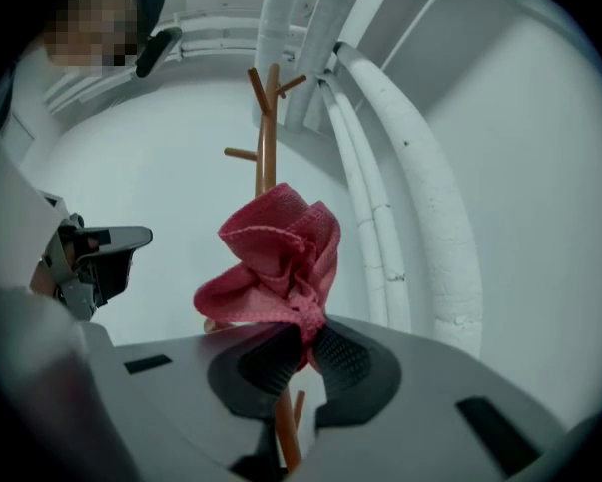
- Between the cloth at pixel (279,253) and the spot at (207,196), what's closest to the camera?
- the cloth at pixel (279,253)
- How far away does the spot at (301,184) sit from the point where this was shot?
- 70.3 centimetres
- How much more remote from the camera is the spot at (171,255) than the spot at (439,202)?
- 30.6 centimetres
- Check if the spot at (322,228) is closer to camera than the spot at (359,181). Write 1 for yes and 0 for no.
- 1
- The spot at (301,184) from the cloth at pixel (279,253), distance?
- 66.8 centimetres
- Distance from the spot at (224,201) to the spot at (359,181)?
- 52.8 centimetres
